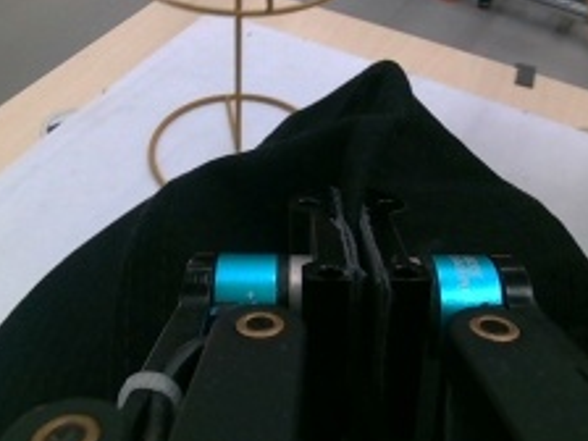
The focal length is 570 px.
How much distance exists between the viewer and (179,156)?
509 mm

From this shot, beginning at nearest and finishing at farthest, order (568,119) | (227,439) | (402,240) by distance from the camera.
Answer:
(227,439) → (402,240) → (568,119)

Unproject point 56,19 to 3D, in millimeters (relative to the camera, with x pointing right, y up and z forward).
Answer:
(-769, 651, 1817)

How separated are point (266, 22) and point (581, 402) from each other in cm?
68.4

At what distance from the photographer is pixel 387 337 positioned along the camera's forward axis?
84 millimetres

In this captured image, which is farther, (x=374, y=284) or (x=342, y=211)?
(x=342, y=211)

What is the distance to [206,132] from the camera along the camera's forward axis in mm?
533

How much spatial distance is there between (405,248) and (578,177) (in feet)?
1.620

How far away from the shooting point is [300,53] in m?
0.630

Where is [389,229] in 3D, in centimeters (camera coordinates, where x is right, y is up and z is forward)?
(1.7, -0.2, 9.9)

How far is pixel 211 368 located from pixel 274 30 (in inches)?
25.35

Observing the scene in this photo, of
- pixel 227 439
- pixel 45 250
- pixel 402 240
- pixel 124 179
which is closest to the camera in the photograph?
pixel 227 439

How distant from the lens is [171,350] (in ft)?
0.245

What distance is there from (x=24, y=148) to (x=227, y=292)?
50.3cm

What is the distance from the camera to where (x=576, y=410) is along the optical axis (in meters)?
0.057

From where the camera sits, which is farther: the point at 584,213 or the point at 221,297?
the point at 584,213

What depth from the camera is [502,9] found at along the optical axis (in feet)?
6.602

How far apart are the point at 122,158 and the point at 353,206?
1.392ft

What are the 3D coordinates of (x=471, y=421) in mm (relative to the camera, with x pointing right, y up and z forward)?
(20, -23, 66)

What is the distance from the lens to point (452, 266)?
0.287ft

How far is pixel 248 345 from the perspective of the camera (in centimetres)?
6.7

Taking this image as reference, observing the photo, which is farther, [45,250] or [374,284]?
[45,250]
